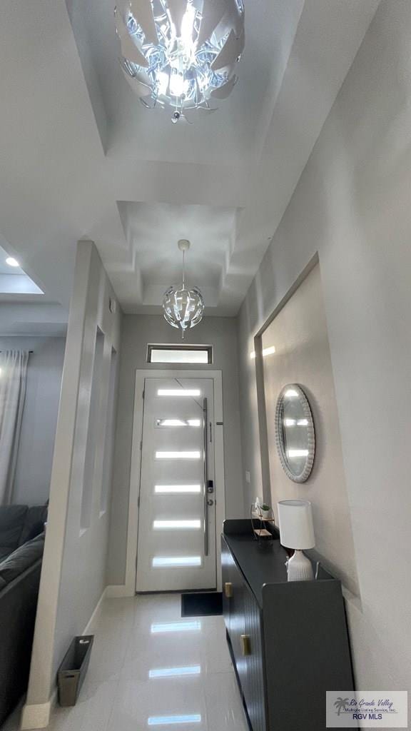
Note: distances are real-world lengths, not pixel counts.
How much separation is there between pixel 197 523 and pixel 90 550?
119 cm

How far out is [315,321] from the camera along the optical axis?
70.3 inches

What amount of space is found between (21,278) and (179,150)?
2.75m

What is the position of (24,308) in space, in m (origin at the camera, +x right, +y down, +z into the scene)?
(-2.30, -0.73, 3.82)

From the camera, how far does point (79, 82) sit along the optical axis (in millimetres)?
1389

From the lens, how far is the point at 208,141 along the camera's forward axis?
5.94ft

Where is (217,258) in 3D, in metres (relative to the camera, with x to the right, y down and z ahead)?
(0.13, -1.15, 3.23)

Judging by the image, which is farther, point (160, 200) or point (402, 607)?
point (160, 200)

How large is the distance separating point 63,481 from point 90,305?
1340mm

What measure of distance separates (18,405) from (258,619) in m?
3.64

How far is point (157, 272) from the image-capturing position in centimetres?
347

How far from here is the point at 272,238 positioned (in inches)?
96.1

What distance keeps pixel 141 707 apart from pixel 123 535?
1.58 metres

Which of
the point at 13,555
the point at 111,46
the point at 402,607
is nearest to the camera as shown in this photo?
the point at 402,607

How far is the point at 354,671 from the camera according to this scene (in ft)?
4.09

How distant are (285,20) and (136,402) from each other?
323 cm

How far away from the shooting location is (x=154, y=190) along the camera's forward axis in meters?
2.03

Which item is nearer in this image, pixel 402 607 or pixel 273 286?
pixel 402 607

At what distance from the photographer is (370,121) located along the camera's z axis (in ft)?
3.88

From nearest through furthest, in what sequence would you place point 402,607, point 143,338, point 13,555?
point 402,607 → point 13,555 → point 143,338

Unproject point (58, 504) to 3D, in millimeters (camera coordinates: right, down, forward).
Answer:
(-954, 899, 1946)

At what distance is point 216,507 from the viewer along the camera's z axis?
340cm

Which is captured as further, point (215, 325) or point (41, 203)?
point (215, 325)
